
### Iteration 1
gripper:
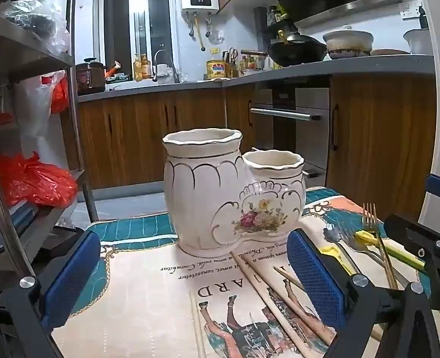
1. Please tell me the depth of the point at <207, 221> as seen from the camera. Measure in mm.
227
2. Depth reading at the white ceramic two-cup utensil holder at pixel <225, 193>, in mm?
224
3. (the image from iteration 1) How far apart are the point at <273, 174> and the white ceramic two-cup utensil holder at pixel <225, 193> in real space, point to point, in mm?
62

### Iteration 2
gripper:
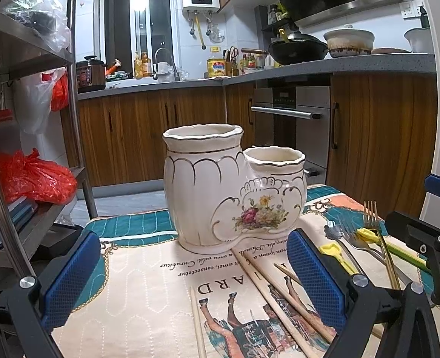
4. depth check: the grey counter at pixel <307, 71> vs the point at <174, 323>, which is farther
grey counter at pixel <307, 71>
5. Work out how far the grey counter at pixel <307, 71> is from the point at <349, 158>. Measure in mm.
333
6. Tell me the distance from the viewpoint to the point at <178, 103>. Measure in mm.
1552
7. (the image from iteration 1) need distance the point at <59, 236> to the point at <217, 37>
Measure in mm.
2114
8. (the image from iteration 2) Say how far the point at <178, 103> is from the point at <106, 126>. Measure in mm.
534
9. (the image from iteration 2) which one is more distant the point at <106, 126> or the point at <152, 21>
point at <152, 21>
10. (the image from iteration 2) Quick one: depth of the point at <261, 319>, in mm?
164
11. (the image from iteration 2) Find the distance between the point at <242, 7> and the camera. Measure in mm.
1710
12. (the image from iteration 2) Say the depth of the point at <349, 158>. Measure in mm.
647
